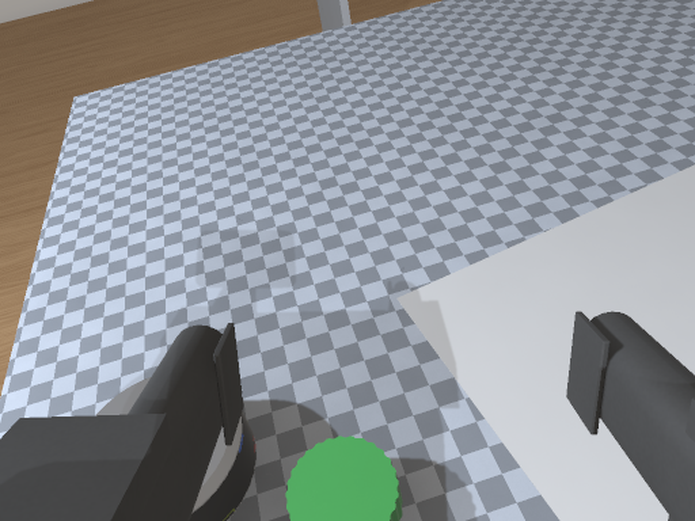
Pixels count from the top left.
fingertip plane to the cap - 9.3 centimetres.
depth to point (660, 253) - 34.7 centimetres.
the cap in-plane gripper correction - 1.4 centimetres left and 11.6 centimetres down.
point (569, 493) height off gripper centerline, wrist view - 12.2 centimetres down.
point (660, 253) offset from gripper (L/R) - 18.3 centimetres right.
